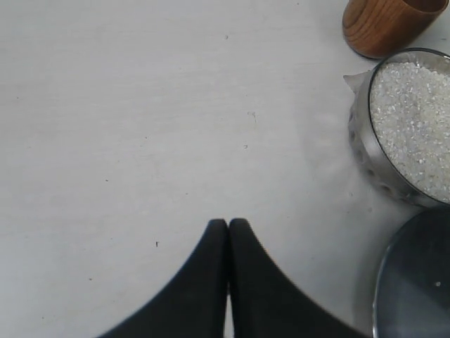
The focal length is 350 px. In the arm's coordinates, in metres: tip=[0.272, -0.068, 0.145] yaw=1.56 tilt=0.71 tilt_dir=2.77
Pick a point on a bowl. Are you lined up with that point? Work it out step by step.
Bowl: at (401, 133)
Going straight down, the gripper lands at: (167, 253)
Error right in the image ≈ 0.179 m
Error up in the image ≈ 0.095 m
Image right, in the arm's axes = (cos(yaw), sin(yaw)) = (cos(1.56), sin(1.56)) = (0.011, 1.000)
Image up, in the arm's axes = (-sin(yaw), cos(yaw)) = (-1.000, 0.011)
Move = error right × image right + error up × image up = 0.179 × (0.011, 1.000) + 0.095 × (-1.000, 0.011) = (-0.093, 0.180) m
New position = tip + move = (0.272, -0.068) + (-0.093, 0.180) = (0.179, 0.112) m
Distance to move = √((-0.093)² + 0.180²) = 0.203 m
Lined up (within 0.02 m)? 0.203 ≥ 0.02, so no
